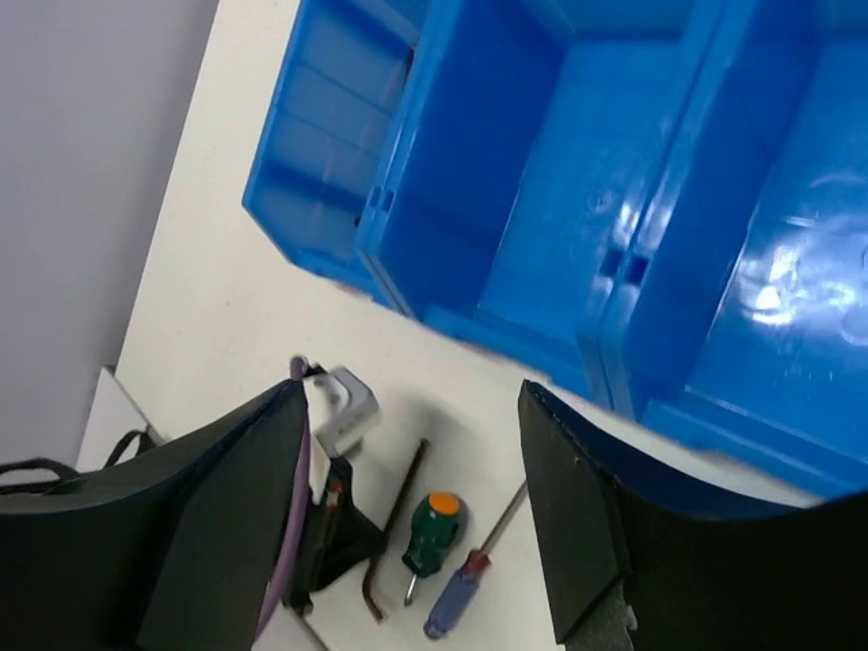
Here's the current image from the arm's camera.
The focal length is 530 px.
<question>The gripper must shift which way to line up with the blue-handled screwdriver at x=463, y=586, left or right? Tell me briefly.</question>
<answer>Right, that's it.</answer>
<question>Is the stubby green screwdriver at x=438, y=516 still farther away than 0.9 in along the line the tool tip is pointing? Write 1 for yes and 0 for no.</question>
<answer>1</answer>
<question>How far must I push the gripper forward so the fingertips line up with the blue-handled screwdriver at x=463, y=586? Answer in inches. Answer in a sentence.</question>
<answer>That'd be 0.5 in.</answer>
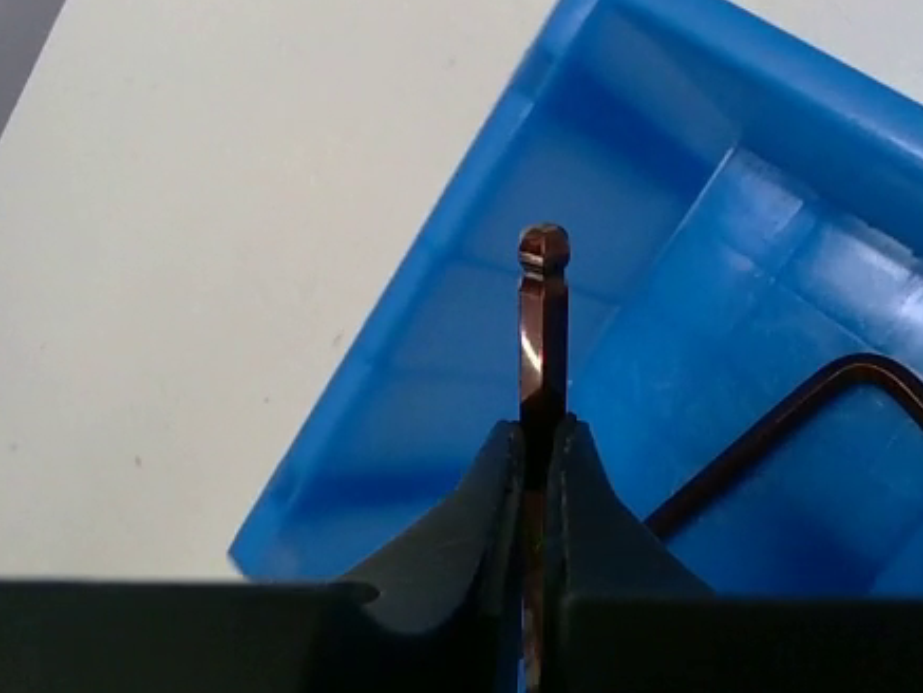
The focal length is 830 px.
<question>The gripper must shift which way to line up with the blue three-compartment tray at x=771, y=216, left or right? Tell me briefly.</question>
<answer>Right, that's it.</answer>
<question>Is the blue three-compartment tray still farther away than 2.8 in along the line the tool tip is pointing? Write 1 for yes and 0 for no.</question>
<answer>1</answer>
